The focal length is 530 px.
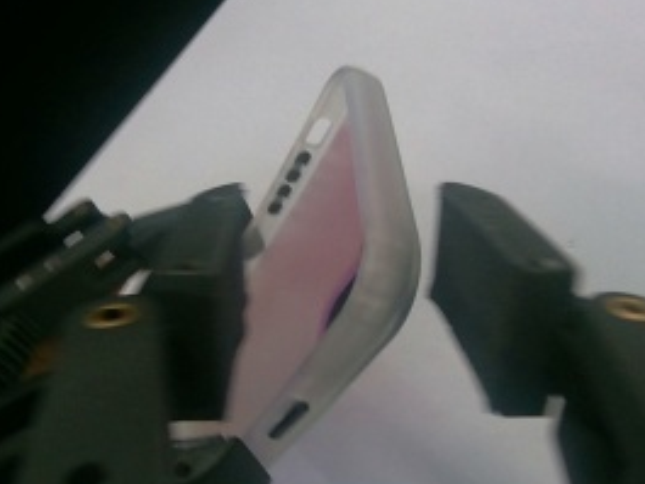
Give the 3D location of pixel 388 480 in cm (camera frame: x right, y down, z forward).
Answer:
(2.5, 9.2, 20.5)

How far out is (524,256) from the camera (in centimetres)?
7.8

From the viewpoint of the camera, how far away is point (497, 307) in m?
0.08

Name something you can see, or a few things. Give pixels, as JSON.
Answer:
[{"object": "case", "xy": [337, 249]}]

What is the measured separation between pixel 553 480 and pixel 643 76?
17.6 centimetres

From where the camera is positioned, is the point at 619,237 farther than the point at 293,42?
No

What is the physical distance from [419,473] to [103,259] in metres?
0.14

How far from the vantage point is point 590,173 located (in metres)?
0.23

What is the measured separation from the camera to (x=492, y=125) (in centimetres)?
26.6

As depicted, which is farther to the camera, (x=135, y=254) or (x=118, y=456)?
(x=135, y=254)

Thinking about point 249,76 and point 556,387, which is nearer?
point 556,387

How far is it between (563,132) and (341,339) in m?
0.20

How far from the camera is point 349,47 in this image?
361 millimetres

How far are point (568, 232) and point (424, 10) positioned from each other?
0.19 meters

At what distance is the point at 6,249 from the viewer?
168mm

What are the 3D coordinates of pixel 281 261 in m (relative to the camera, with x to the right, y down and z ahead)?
(-0.012, 0.005, 0.149)

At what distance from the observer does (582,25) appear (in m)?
0.27

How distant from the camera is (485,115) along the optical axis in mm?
272
